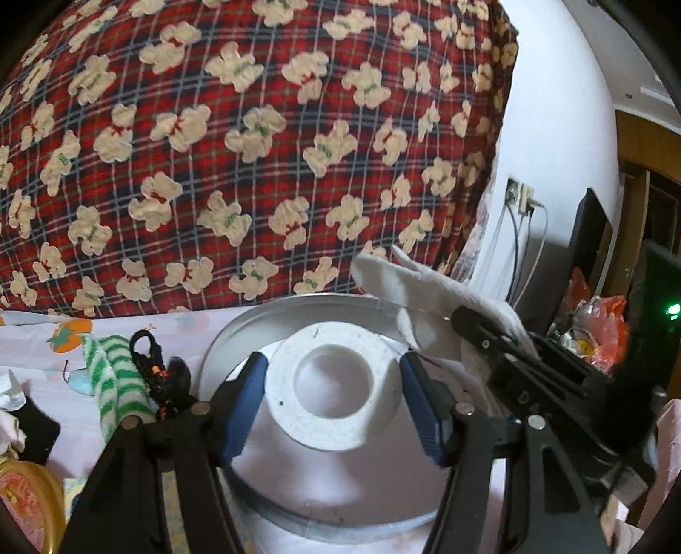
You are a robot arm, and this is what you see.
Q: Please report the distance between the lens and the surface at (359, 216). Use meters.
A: around 0.401 meters
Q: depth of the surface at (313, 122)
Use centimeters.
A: around 28.8 centimeters
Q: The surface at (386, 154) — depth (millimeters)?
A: around 361 millimeters
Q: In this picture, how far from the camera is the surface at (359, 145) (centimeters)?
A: around 33.2 centimeters
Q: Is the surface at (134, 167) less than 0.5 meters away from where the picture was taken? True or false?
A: true
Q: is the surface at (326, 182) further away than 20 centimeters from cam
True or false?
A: true
